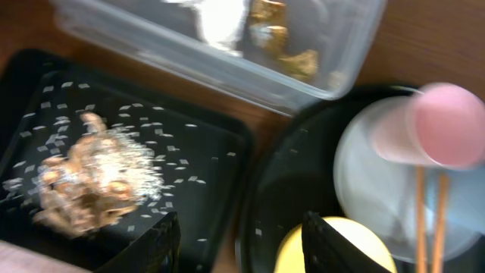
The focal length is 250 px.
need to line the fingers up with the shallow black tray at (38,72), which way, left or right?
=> Easy: left.
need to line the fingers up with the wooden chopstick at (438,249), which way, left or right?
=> Easy: right.
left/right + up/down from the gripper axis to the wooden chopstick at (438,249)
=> Go 21.2 centimeters to the right and 15.2 centimeters down.
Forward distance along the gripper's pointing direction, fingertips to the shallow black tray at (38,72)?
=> Something like 21.3 centimeters.
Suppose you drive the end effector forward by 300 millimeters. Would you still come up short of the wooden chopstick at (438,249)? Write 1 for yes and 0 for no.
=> 0
